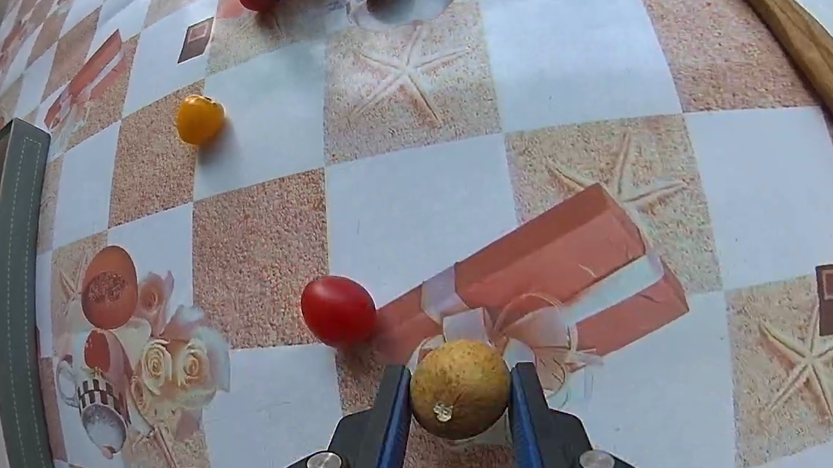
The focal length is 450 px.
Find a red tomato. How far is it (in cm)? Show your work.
Pixel: (336, 306)
Endpoints: (302, 311), (375, 311)
Size in the image = 375 - 302 = 73 px
Actual size ~ 2.3 cm
Depth = focal length * actual size / size in the image = 450 * 2.3 / 73 = 14.2 cm
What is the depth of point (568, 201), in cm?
14.1
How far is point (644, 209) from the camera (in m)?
0.14
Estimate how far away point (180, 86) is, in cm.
17.9
